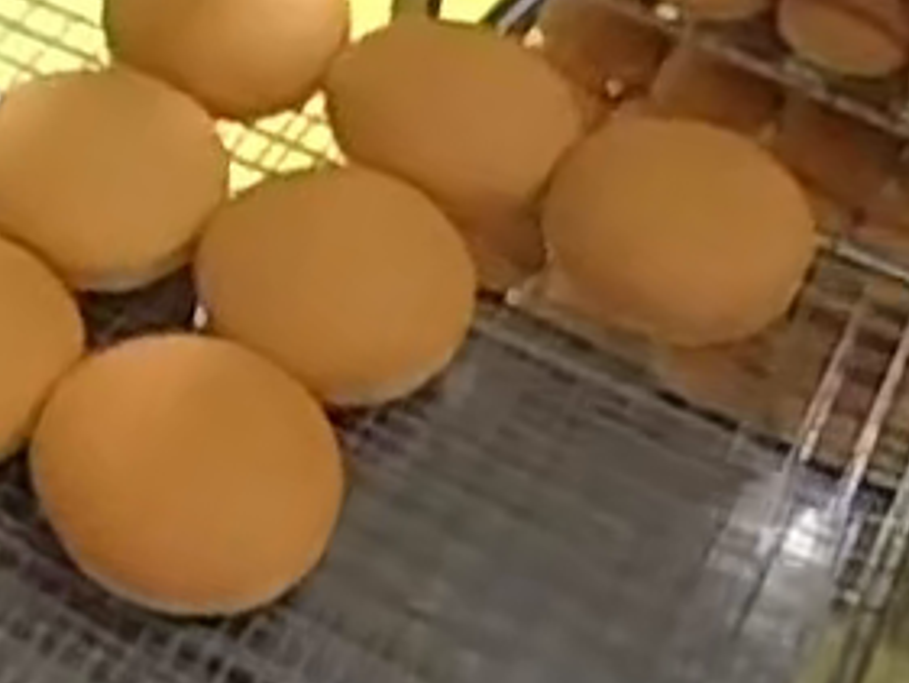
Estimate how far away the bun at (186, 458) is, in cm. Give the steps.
Opposite edges: (28, 471), (346, 471)
True size ≈ 10.5 cm
Size in pixels = 346 - 28 = 318 px
Focal length ≈ 2160 px
Distance = focal length * true size / size in pixels = 2160 * 10.5 / 318 = 71.3 cm
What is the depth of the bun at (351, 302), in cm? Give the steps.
Opposite edges: (195, 286), (476, 286)
True size ≈ 10.2 cm
Size in pixels = 476 - 195 = 281 px
Distance = focal length * true size / size in pixels = 2160 * 10.2 / 281 = 78.4 cm
